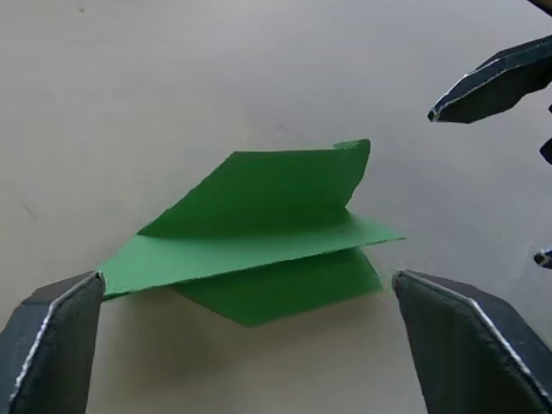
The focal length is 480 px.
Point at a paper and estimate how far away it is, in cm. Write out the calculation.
Pixel: (257, 243)
Endpoints: (222, 164), (267, 320)
Size in the image = sqrt((267 - 222)^2 + (320 - 164)^2) = 162 px
True size ≈ 6.4 cm
Depth = focal length * true size / size in the image = 480 * 6.4 / 162 = 19.0 cm
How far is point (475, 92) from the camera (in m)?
0.201
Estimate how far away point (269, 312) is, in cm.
19.5
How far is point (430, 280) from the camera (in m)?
0.089
